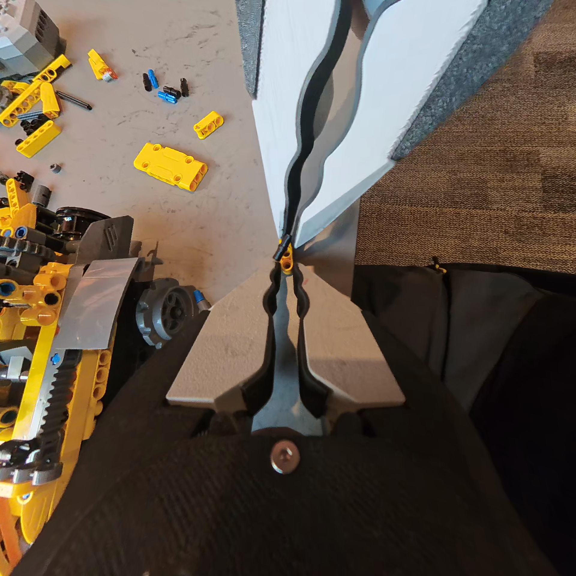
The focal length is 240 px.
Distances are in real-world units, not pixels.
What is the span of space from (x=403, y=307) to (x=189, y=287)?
0.205m

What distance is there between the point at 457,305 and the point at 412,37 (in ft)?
0.726

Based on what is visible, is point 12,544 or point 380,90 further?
point 12,544

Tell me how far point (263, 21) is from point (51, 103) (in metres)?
0.262

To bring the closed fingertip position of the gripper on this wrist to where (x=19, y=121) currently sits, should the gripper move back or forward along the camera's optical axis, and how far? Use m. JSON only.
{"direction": "forward", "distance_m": 0.081}

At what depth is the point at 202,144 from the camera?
19.2 cm

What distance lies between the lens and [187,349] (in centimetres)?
7.9

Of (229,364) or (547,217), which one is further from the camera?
(547,217)

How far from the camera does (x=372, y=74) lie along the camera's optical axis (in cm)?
7.8

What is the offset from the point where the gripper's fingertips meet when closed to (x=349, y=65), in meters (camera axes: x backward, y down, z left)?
(-0.030, -0.153, -0.047)

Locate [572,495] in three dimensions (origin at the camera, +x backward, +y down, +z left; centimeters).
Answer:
(-12.5, 10.7, -14.7)

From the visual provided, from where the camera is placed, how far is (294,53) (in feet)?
0.272

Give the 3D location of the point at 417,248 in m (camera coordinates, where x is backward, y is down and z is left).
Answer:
(-0.821, -0.133, -0.440)

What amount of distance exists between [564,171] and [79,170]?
1.279m

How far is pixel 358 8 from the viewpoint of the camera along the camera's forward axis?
100mm

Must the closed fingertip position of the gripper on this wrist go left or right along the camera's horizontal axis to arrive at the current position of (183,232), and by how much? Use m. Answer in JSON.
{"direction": "left", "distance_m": 0.076}

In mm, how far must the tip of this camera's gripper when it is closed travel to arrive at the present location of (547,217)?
1064

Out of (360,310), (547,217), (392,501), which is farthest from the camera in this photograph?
(547,217)

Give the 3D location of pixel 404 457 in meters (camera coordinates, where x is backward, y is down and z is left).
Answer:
(-0.050, 0.035, -0.024)

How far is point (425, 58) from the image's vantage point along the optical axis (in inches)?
2.80

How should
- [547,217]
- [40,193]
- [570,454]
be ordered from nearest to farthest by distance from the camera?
[570,454] < [40,193] < [547,217]

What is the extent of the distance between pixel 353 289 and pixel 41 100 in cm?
37.1

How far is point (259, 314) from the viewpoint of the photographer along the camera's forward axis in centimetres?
9.3

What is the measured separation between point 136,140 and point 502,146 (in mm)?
1163

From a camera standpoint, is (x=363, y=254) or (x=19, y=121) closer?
(x=19, y=121)

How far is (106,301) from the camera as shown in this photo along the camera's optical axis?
0.329 feet

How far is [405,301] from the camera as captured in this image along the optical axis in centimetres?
25.2
